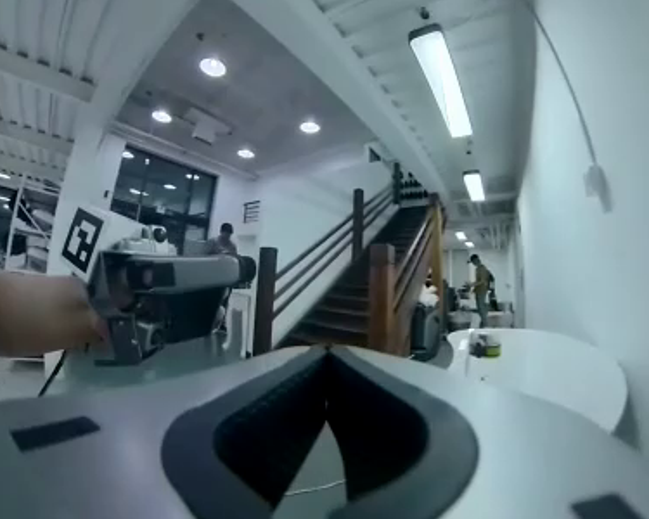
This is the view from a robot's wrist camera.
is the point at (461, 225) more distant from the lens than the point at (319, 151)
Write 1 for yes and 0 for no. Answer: 0
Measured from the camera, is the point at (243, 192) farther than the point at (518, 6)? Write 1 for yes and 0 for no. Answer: 1
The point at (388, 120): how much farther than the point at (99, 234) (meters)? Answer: 1.84 metres
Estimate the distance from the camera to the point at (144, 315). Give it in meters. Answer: 0.22 metres
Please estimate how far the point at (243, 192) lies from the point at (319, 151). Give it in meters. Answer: 3.00 metres
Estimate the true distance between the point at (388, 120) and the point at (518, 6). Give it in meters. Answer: 1.33 metres
